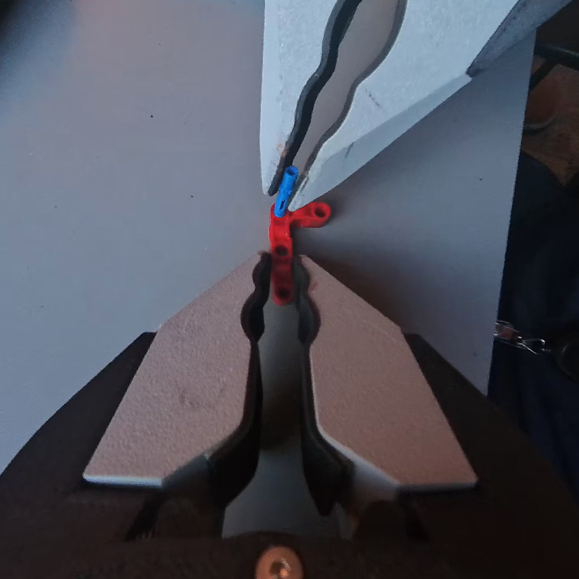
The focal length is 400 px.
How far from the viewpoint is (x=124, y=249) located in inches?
5.90

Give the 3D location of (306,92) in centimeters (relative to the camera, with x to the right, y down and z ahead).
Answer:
(0.5, -5.7, 11.7)

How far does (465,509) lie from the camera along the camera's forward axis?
6.0 cm

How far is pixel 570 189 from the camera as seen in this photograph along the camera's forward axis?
49.8 centimetres

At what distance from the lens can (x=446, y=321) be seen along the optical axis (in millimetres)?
160

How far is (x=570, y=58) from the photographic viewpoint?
31.6 centimetres

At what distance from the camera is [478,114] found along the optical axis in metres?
0.19

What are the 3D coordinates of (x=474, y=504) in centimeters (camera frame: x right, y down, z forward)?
(2.8, 3.3, 6.1)

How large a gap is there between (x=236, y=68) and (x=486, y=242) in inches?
5.24

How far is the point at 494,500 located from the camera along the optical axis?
2.43 inches

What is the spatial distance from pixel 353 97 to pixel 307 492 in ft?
0.42

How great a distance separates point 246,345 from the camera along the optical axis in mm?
91

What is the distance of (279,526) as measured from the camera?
13.3cm

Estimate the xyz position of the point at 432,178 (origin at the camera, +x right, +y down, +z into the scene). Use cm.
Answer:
(6.2, -4.8, 17.6)
